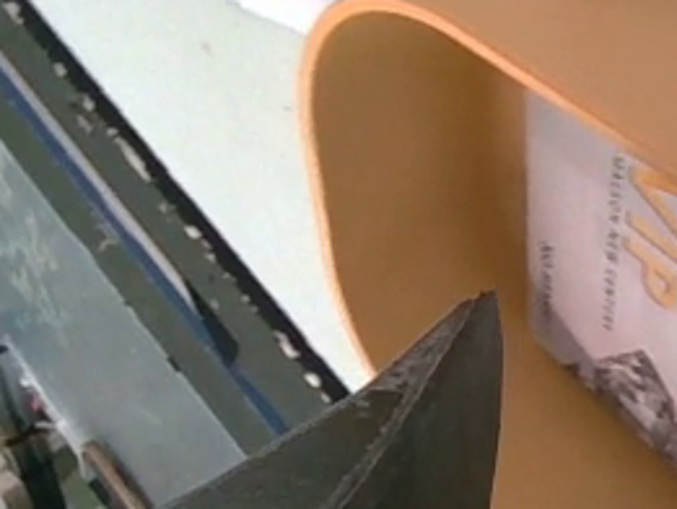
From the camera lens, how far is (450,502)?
11.1 cm

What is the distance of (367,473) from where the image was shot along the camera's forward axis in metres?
0.092

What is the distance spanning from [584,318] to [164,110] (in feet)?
0.696

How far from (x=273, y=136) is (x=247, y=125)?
0.014 m

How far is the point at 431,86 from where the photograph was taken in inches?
7.06

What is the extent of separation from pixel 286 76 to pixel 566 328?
0.381 feet

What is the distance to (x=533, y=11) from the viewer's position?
0.439 ft

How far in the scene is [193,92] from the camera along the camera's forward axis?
34.3 cm

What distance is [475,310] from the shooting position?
0.140 meters

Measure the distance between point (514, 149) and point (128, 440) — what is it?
544 mm

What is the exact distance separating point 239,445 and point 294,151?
21.5 cm

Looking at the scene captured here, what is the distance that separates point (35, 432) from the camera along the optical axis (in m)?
1.071

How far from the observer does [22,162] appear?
0.539 meters

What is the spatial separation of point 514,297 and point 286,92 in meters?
0.105

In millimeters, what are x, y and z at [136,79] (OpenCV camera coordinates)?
(-60, -55, 376)

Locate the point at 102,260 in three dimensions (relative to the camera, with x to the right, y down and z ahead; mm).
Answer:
(-94, 2, 514)

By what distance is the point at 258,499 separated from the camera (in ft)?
0.291

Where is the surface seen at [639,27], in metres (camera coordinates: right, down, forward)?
(0.036, -0.027, 0.130)
